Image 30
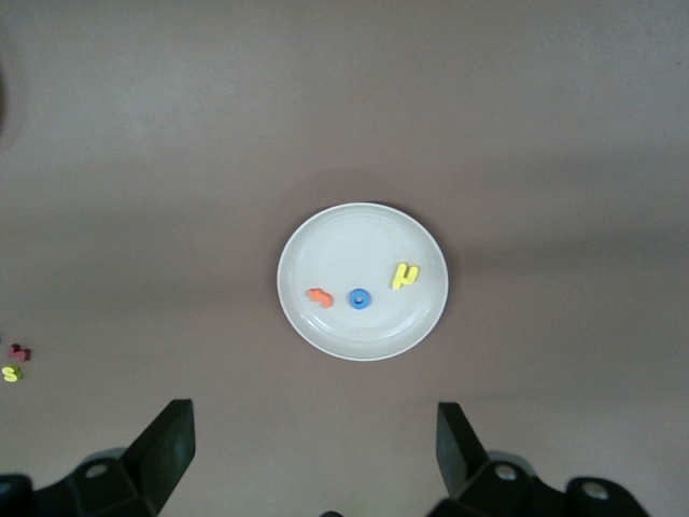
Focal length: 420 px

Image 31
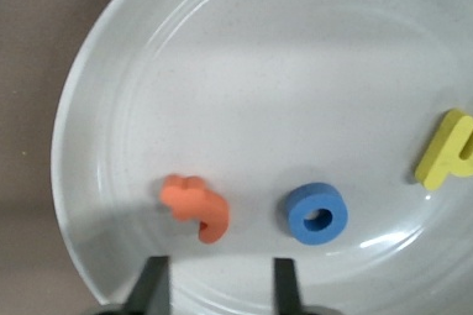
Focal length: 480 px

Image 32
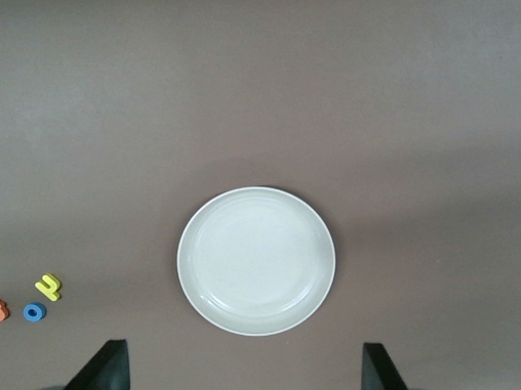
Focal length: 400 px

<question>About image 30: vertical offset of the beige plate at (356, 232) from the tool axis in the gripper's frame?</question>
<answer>0.05 m up</answer>
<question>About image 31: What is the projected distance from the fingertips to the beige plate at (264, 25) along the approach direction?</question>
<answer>0.01 m</answer>
